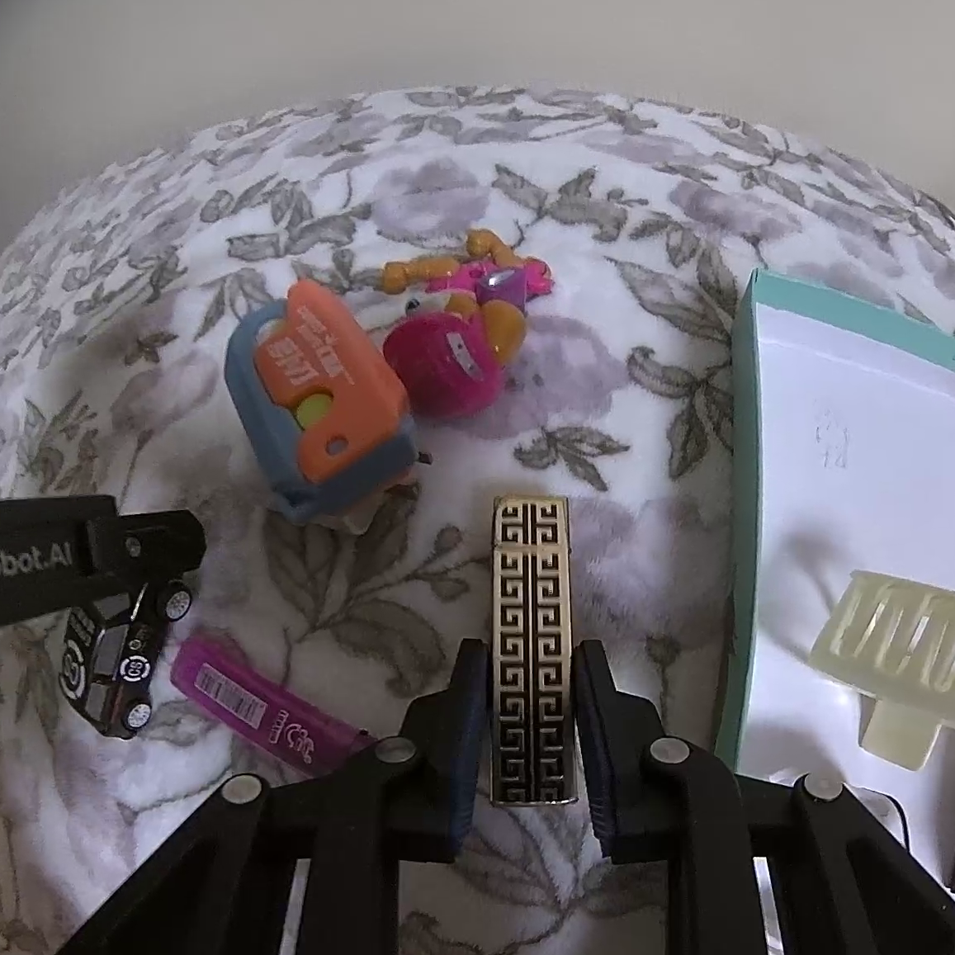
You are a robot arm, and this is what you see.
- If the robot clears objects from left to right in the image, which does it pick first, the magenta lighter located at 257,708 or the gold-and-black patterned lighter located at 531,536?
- The magenta lighter
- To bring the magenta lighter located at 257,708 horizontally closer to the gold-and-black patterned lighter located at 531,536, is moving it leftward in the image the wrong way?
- Yes
